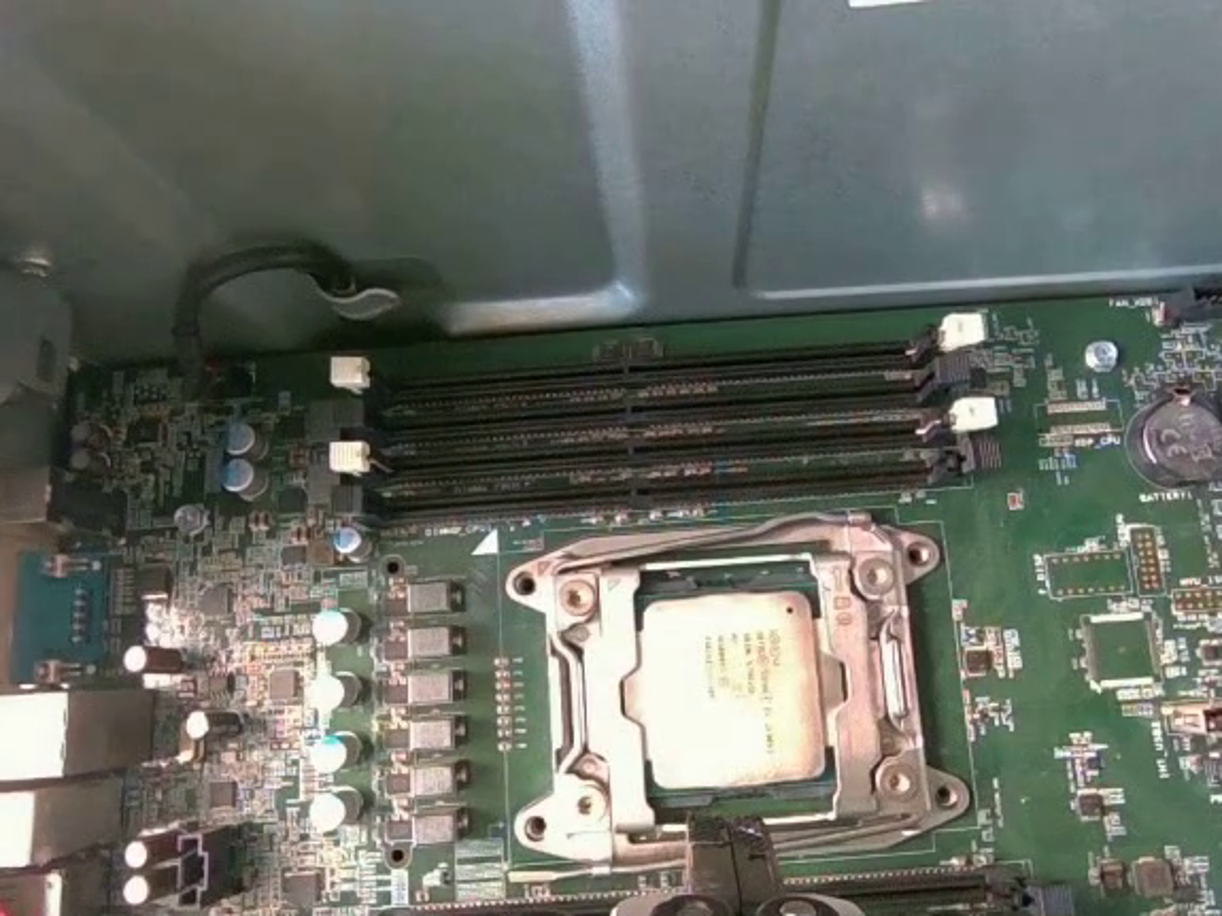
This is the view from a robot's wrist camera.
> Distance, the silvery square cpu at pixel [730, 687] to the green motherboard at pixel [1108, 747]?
about 3.5in
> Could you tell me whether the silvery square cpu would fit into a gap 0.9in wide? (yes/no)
no
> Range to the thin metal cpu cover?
about 7.5in
